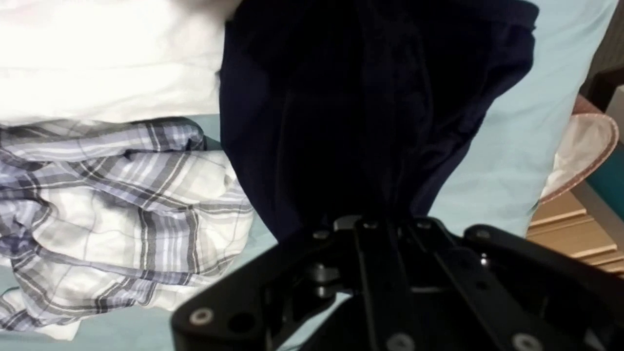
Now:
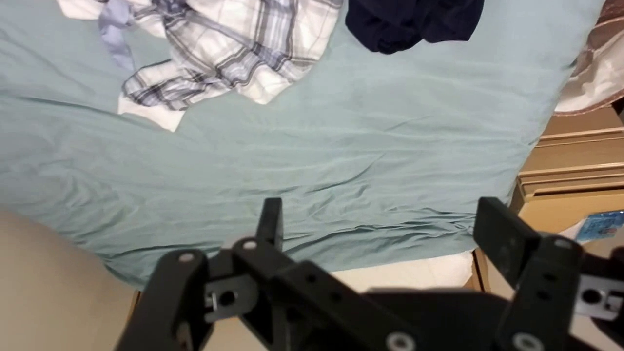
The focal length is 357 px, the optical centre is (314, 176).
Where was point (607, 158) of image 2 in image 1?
[579, 247]
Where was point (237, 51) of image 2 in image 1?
[122, 281]
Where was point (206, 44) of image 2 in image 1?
[74, 282]
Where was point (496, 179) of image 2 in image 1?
hidden
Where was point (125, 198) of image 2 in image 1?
out of view
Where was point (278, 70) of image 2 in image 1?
[186, 284]
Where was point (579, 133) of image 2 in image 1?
[544, 222]
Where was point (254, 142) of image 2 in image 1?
hidden
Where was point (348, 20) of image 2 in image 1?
[267, 217]
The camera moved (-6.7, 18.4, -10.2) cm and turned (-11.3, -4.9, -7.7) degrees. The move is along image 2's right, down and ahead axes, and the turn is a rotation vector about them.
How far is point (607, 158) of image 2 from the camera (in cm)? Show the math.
Match in image 1: (579, 247)
Lens distortion: small
Without the rotation = (579, 247) rotated by (11.3, 4.9, 7.7) degrees = (612, 216)
Parallax in y = 216 - 158 = 58 px
Pixels from centre = 216 - 176 = 40 px
Depth = (focal length * move down - pixels from centre * move ahead) / parallax = (357 * 18.4 - 40 * (-10.2)) / 58 = (6568.8 - (-408)) / 58 = 6976.8 / 58 = 120.3 cm
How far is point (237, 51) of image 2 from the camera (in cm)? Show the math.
Match in image 1: (122, 281)
Lens distortion: small
Without the rotation = (122, 281) rotated by (11.3, 4.9, 7.7) degrees = (158, 183)
Parallax in y = 183 - 51 = 132 px
Pixels from centre = 183 - 176 = 7 px
Depth = (focal length * move down - pixels from centre * move ahead) / parallax = (357 * 18.4 - 7 * (-10.2)) / 132 = (6568.8 - (-71.4)) / 132 = 6640.2 / 132 = 50.3 cm
